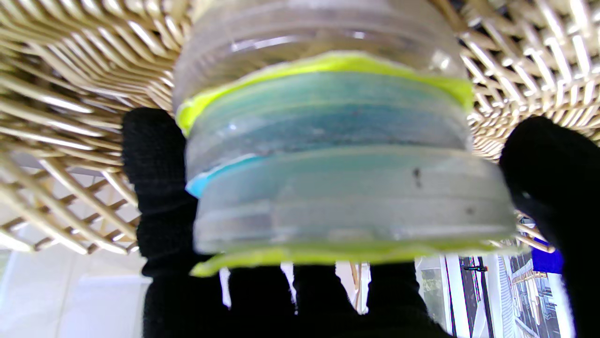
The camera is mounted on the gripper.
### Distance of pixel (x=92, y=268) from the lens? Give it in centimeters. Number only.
28.0

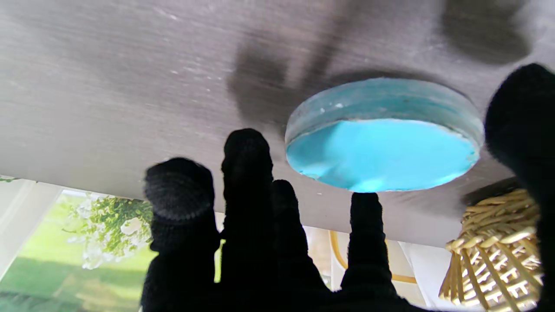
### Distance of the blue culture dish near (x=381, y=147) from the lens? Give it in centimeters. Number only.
10.2

